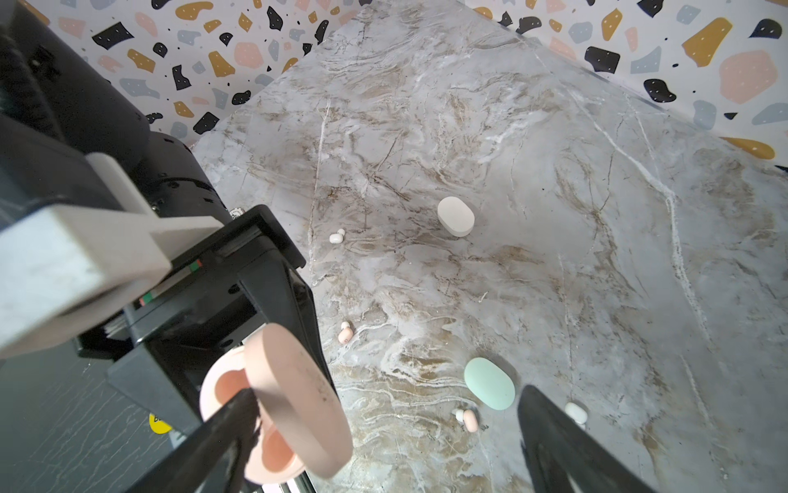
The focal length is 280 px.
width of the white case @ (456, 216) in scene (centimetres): 6
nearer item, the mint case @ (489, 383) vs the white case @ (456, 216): mint case
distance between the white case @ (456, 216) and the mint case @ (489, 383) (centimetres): 21
